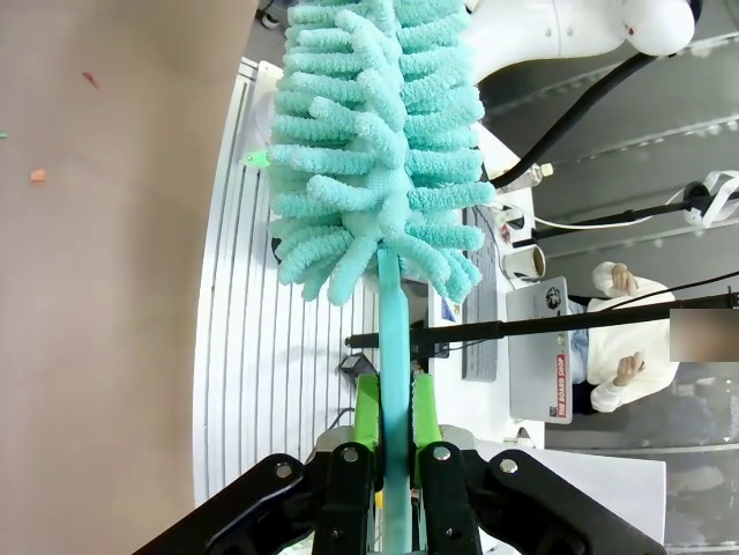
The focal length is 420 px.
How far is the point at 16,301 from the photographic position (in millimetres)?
319

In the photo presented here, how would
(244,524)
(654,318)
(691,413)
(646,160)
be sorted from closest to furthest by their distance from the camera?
(244,524)
(654,318)
(691,413)
(646,160)

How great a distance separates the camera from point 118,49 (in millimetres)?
416

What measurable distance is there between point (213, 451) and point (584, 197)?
240.6cm

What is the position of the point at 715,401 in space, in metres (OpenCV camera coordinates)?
(1.840, 0.628, 1.619)

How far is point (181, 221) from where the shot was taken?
1.549 ft

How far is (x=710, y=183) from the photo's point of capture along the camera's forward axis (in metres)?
0.838

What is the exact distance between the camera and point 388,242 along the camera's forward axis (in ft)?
0.468

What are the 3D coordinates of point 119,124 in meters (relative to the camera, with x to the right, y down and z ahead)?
(-0.303, -0.193, 0.419)

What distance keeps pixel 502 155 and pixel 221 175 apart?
0.873 m

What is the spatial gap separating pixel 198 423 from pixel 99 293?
28.3 cm

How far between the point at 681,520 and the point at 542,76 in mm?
2932

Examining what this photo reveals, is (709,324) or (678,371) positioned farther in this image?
(678,371)

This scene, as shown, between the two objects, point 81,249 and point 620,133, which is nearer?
point 81,249

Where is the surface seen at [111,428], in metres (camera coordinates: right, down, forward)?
(-0.279, 0.156, 0.374)

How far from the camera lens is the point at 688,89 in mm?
1757

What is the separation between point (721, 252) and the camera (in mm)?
1658

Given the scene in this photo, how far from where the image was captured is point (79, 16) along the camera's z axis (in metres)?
0.371

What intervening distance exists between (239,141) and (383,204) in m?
0.662

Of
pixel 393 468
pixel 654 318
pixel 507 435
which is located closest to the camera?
pixel 393 468

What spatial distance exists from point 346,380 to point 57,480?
1.866 ft

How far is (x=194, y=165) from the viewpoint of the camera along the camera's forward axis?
1.611 feet
